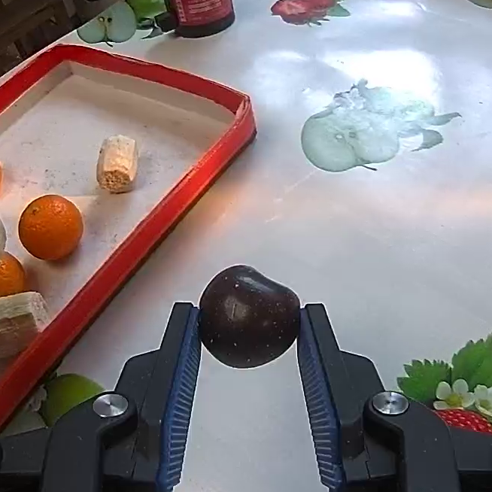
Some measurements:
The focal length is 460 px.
* **estimated width of the dark purple round fruit:** 1.1 inches.
* **Distance (the dark purple round fruit at pixel x=247, y=312, the tray at pixel x=47, y=119):** 11.0 inches.
* **the dark purple round fruit vs the tray at pixel x=47, y=119 farther:** The tray.
